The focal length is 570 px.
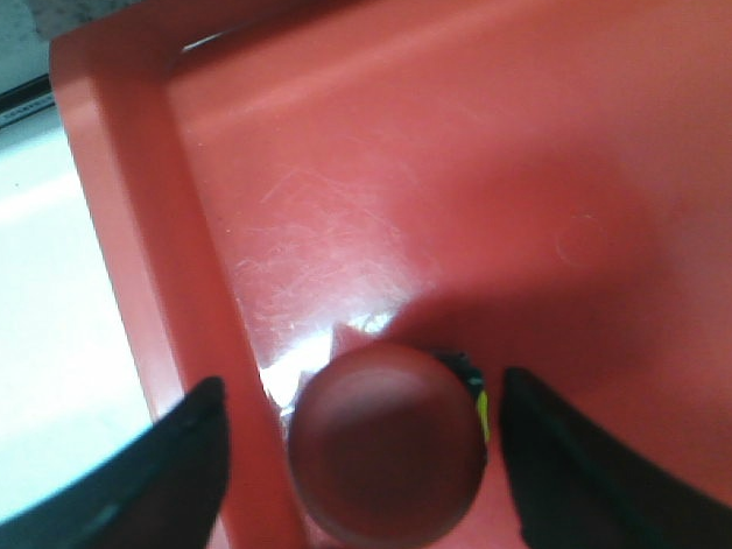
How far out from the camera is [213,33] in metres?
0.189

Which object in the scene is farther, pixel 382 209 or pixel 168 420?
pixel 382 209

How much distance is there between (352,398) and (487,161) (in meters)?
0.106

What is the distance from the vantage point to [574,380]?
0.179m

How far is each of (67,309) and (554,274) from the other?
6.48 inches

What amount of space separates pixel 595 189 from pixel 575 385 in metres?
0.061

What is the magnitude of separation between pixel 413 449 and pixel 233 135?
130 mm

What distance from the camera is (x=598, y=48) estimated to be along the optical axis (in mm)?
183

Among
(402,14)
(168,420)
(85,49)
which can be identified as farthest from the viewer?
(402,14)

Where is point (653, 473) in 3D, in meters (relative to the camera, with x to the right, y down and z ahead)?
(0.038, 0.026, 0.078)

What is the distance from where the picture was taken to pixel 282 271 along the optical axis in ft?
0.625

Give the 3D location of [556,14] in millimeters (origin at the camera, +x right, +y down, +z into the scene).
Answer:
(61, -84, 185)

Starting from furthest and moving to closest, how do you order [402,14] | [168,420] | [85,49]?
[402,14] > [85,49] > [168,420]

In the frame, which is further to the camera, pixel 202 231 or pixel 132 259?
pixel 202 231

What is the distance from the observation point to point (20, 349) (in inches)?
7.96

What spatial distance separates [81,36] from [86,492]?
0.133 metres

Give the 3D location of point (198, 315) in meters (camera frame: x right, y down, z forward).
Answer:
(-0.051, 0.012, 0.176)

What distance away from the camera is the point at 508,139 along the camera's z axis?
186mm

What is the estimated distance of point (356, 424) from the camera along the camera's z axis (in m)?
0.110

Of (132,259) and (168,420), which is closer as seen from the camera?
(168,420)

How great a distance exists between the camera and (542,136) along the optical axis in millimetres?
184

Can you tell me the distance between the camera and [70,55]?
0.166 meters

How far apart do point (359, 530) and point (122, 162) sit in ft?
0.406
